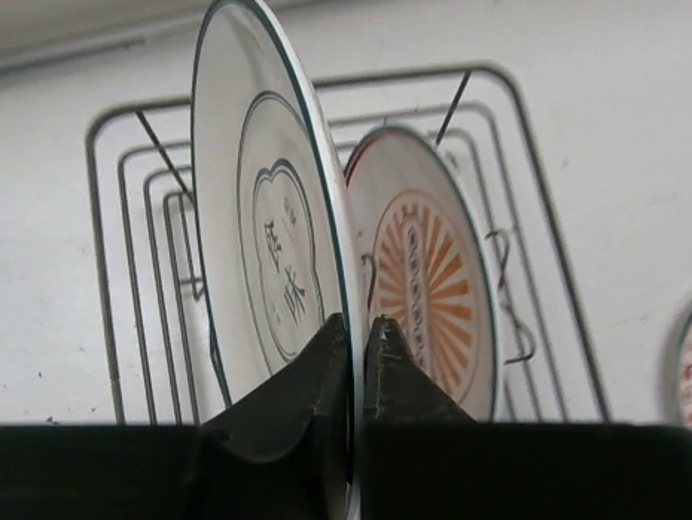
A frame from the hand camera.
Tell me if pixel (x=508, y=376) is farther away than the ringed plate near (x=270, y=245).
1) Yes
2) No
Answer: 1
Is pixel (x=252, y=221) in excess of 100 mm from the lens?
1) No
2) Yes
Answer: 2
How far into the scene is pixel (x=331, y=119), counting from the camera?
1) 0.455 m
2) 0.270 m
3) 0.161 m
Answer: 1
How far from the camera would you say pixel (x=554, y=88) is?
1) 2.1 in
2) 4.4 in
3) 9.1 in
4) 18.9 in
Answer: 4
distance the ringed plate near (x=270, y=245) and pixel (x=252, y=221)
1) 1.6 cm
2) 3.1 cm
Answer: 1
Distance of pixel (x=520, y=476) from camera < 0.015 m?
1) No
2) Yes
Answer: 1
